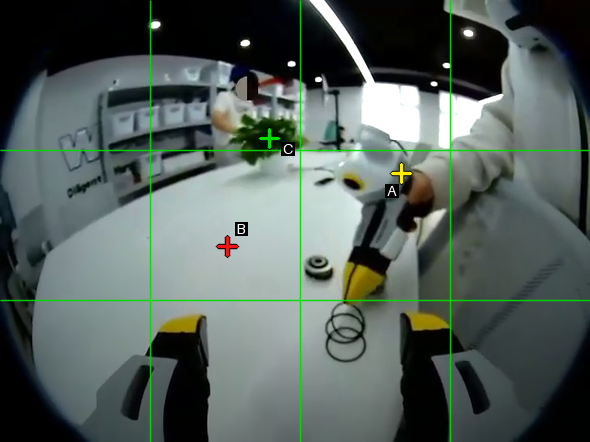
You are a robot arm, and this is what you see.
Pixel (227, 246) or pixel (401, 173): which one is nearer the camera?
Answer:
pixel (401, 173)
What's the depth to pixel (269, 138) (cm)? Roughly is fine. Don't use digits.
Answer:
seventy-eight centimetres
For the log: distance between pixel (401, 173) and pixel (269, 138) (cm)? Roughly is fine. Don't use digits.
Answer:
seventy-two centimetres
